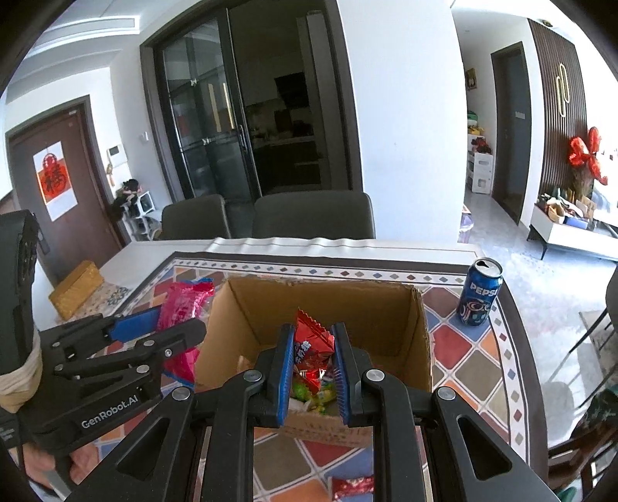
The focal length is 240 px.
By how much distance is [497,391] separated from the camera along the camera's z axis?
0.758ft

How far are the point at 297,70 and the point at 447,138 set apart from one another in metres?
2.685

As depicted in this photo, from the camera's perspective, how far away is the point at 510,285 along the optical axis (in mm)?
1277

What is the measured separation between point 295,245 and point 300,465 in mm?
526

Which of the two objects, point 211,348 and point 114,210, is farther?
point 114,210

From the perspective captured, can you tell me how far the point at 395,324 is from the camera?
0.894ft

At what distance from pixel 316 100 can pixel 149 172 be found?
1520 millimetres

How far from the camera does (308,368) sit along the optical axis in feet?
0.363

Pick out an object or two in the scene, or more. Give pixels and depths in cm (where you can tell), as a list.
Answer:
- yellow box [75, 289]
- small red snack packet [311, 340]: 11.2 cm
- blue Pepsi can [479, 293]: 29.7 cm
- open cardboard box [247, 309]: 32.0 cm
- small red wrapped snack [353, 486]

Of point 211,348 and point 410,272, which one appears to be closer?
point 211,348

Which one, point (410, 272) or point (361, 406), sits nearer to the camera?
point (361, 406)

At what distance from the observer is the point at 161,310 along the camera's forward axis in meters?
0.155

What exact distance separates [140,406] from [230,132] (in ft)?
5.672

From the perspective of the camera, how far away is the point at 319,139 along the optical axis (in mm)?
1415

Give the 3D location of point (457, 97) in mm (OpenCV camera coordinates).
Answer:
(735, -850, 806)

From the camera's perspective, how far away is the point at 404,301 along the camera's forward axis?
0.248 meters

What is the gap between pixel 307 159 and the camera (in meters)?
3.103

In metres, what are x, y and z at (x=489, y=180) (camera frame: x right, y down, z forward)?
(2.467, -1.195, 2.470)
